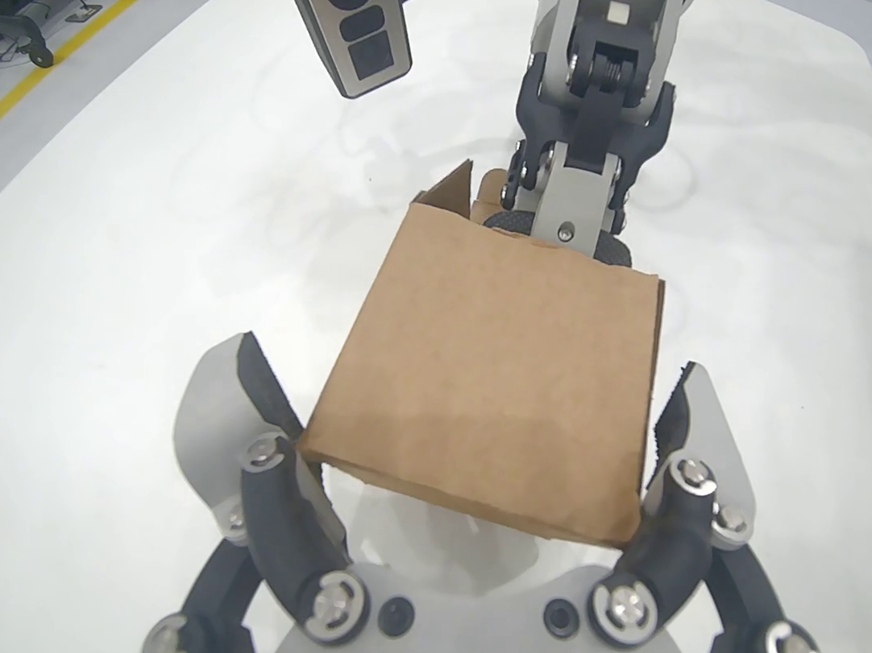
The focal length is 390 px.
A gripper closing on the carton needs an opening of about 8 centimetres.
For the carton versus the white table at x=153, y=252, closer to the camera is the carton.
